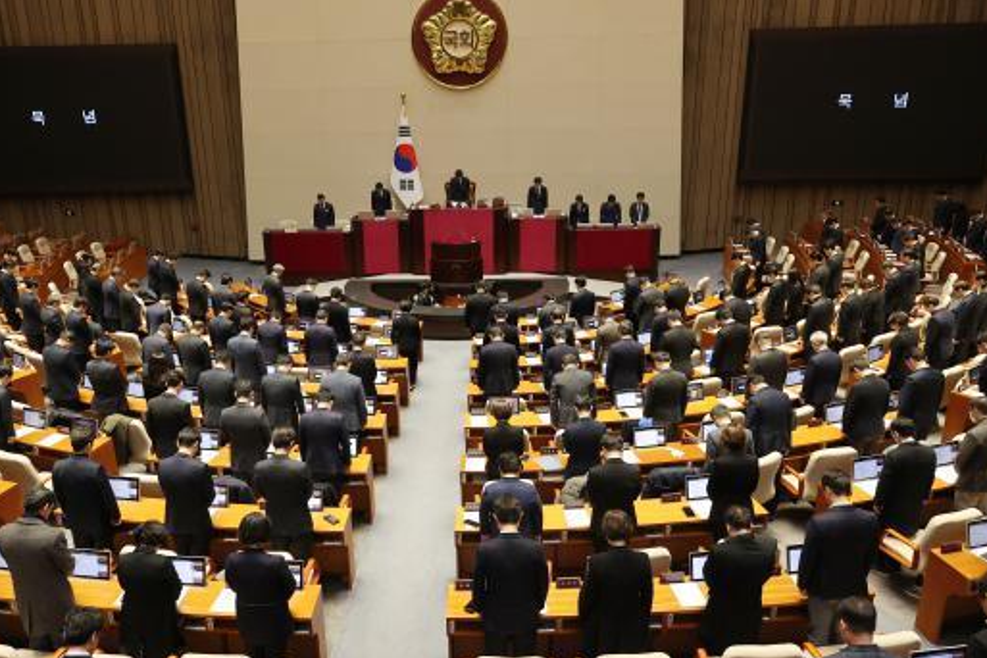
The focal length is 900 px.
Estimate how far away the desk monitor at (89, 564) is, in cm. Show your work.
Endpoints: (72, 569), (111, 569)
True size ≈ 28.3 cm
Size in the image = 111 - 72 = 39 px
Distance from the camera = focal length × true size / size in the image = 900 × 28.3 / 39 = 653.1 cm
